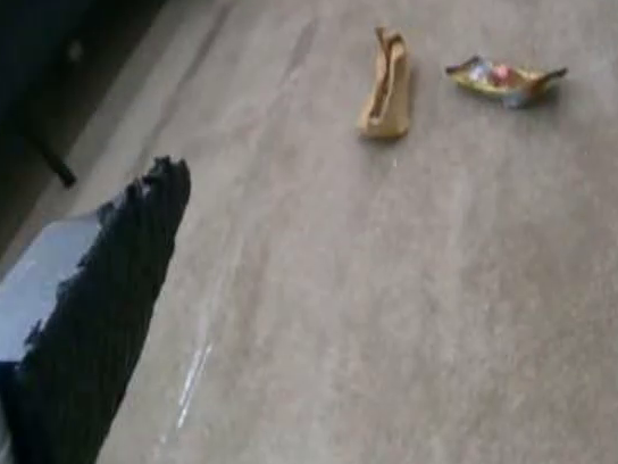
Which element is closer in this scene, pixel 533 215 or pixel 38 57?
pixel 533 215

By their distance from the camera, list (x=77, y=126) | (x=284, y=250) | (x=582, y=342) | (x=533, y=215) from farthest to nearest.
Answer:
(x=77, y=126)
(x=284, y=250)
(x=533, y=215)
(x=582, y=342)

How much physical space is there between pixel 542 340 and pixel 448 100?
37.2cm

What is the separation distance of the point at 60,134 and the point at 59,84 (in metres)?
0.305

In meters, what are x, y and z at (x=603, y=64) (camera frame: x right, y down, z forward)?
(0.408, -0.174, 0.710)

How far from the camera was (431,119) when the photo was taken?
0.825 m

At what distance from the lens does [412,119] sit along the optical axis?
0.845 metres

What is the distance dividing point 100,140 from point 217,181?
19.48 inches

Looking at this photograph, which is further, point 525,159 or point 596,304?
point 525,159

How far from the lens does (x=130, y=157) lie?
1244 millimetres

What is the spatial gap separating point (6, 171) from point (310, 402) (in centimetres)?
121.7

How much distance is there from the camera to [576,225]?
59.9cm

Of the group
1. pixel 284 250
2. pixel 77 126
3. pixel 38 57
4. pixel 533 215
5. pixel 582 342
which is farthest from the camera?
pixel 77 126

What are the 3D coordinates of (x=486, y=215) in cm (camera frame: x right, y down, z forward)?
(22.4, -1.6, 67.2)

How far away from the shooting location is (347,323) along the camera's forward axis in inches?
27.10

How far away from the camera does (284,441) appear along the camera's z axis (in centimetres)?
63.9

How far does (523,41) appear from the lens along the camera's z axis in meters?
0.823

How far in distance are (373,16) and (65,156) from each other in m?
0.810

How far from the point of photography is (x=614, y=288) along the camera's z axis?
1.758 feet

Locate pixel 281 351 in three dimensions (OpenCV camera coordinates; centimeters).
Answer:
(-3.2, 11.3, 71.6)

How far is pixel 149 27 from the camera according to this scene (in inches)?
66.46

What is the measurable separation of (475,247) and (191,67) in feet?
3.039
